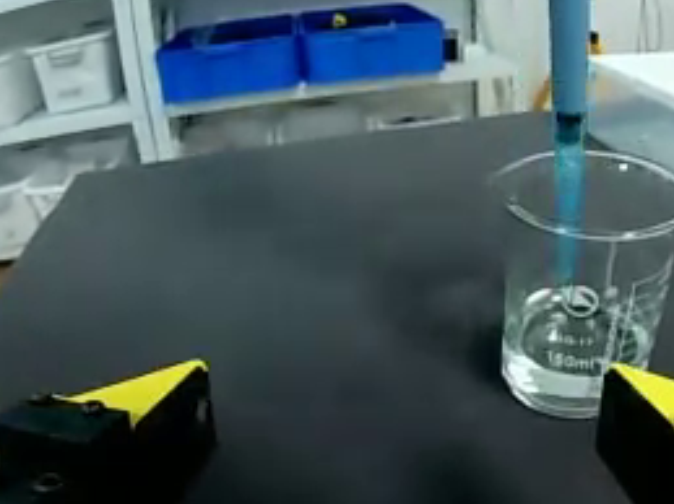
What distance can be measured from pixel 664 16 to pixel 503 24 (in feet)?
2.84

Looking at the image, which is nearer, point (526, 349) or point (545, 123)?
point (526, 349)

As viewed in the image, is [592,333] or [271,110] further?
[271,110]

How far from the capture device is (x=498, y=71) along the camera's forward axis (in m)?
1.61

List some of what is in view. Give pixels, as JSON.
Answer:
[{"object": "beaker", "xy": [586, 287]}]

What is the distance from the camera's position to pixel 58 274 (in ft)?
1.03

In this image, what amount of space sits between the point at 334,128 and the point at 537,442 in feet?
5.99

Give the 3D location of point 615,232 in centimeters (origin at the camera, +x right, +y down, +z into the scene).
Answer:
(7.7, -0.4, 13.8)

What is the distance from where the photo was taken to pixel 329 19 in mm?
1813

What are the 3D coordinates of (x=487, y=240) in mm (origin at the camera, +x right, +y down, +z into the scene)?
(83, -6, 297)

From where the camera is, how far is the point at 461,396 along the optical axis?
20.2cm

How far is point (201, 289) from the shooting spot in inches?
11.31

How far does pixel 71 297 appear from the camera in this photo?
0.947ft

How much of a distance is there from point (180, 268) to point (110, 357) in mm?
78

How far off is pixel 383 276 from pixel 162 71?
55.10 inches

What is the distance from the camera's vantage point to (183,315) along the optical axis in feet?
0.88

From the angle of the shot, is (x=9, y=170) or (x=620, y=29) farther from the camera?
(x=620, y=29)

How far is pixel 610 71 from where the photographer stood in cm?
35.7
